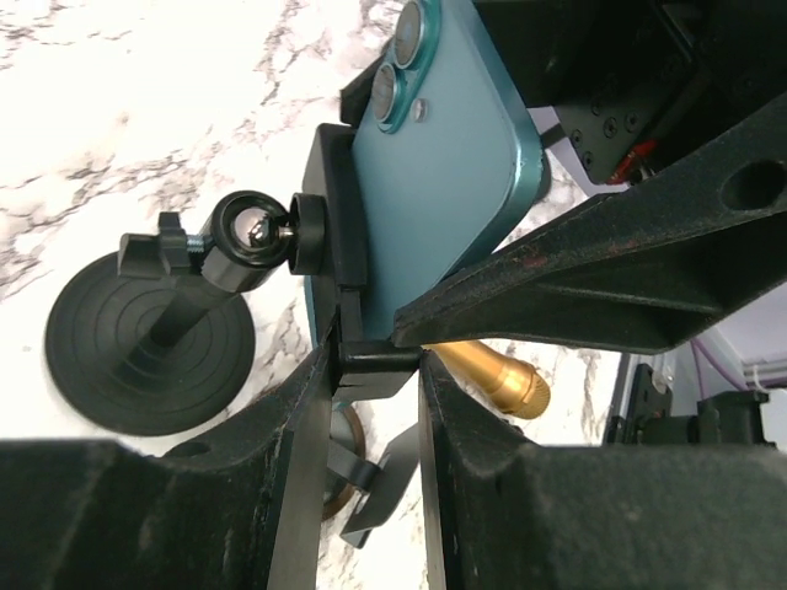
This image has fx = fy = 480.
To place a caption next to the gold cylinder @ <512, 384> outside the gap between the gold cylinder @ <512, 384> and the gripper, should it sit to the left or right of the gold cylinder @ <512, 384>? -> Right.
Which direction should the phone @ <446, 146> be pushed, away from the camera or toward the camera, so it ends up the same distance from the lens as the gold cylinder @ <512, 384>? -> Away from the camera.
Pulling the gold cylinder @ <512, 384> toward the side edge of the photo it's farthest from: right or left? -> Left.
If the only one of the phone @ <446, 146> and the gold cylinder @ <512, 384> left unmoved is the one nearest the lens, is the gold cylinder @ <512, 384> left unmoved? -> No.
If a level laser beam moves upward across the image from its bottom, which of the phone @ <446, 146> or the gold cylinder @ <512, 384> does it cross first? -> The gold cylinder.
